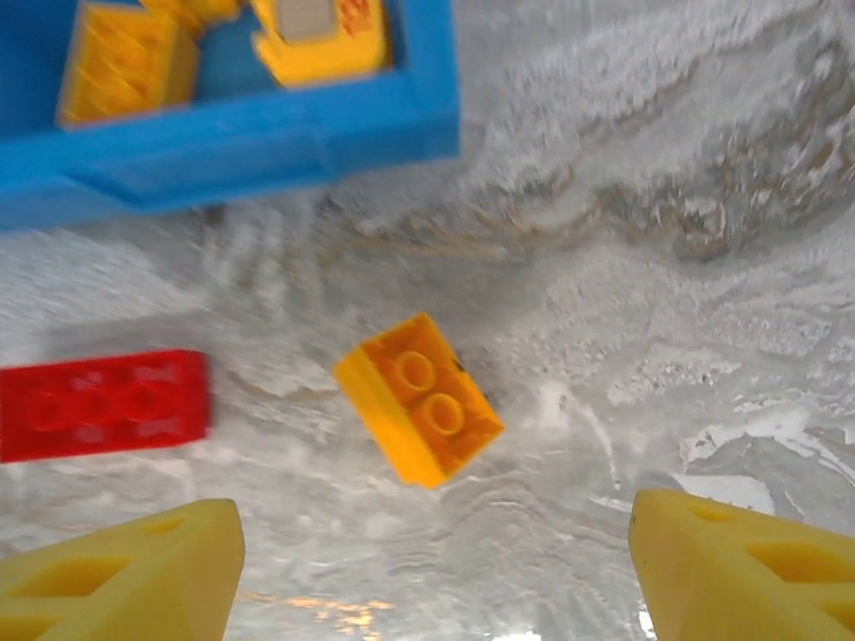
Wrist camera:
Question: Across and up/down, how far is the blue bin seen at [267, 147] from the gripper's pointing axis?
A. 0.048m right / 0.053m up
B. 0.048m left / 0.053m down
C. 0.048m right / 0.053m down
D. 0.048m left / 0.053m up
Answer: D

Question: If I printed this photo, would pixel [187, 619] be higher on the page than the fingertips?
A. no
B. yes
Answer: A

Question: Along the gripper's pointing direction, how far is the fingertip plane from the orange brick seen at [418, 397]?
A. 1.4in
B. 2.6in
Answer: B

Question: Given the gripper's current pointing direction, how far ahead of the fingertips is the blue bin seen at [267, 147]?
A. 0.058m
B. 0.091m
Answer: B

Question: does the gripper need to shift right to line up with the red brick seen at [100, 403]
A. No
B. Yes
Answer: A

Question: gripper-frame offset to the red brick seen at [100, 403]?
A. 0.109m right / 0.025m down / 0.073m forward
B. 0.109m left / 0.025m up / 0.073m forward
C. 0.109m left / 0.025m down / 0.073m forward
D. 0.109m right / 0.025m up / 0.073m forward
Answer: C

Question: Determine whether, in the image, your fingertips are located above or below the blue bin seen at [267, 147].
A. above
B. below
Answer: B

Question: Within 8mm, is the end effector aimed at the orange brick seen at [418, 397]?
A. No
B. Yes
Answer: A

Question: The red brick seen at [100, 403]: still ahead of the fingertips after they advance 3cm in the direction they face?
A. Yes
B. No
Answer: A

